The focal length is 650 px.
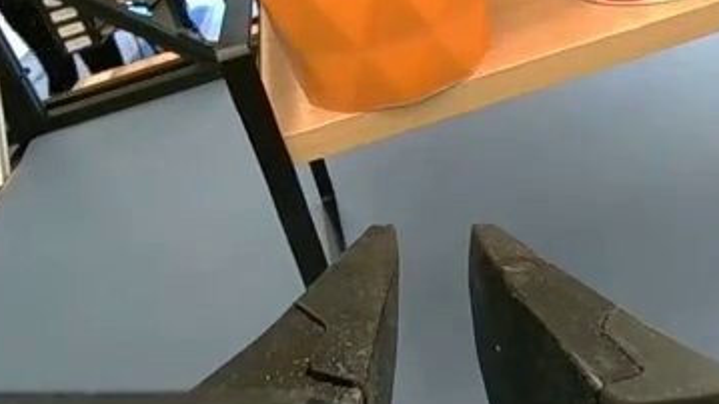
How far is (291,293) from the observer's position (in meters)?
0.36

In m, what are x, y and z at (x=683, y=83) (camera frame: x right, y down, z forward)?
(0.219, -0.081, 0.425)

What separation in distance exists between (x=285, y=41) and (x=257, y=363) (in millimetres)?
168

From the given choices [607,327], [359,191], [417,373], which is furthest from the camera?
[359,191]

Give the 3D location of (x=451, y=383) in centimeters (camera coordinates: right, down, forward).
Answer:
(4.0, 7.7, 28.4)

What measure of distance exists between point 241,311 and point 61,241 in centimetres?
18.8

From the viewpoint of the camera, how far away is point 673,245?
1.025ft

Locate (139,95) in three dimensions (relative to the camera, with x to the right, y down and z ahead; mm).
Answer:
(-225, -111, 671)

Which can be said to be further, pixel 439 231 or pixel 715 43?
pixel 715 43

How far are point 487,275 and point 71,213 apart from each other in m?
0.47

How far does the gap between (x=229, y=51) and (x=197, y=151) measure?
353mm

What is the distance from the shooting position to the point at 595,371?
2.48 inches

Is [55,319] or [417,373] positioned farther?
[55,319]

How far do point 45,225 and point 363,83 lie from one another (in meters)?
0.37

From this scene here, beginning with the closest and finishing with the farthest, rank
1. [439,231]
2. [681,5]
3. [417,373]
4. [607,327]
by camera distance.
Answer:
[607,327]
[681,5]
[417,373]
[439,231]

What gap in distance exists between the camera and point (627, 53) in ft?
0.70

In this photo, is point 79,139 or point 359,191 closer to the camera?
point 359,191

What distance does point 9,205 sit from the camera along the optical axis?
0.54 meters

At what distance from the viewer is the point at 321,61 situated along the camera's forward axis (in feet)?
0.70

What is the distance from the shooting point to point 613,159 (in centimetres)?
37.8

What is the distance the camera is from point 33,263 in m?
0.46

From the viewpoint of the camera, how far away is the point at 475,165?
0.41 metres

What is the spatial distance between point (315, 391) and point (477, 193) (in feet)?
1.11
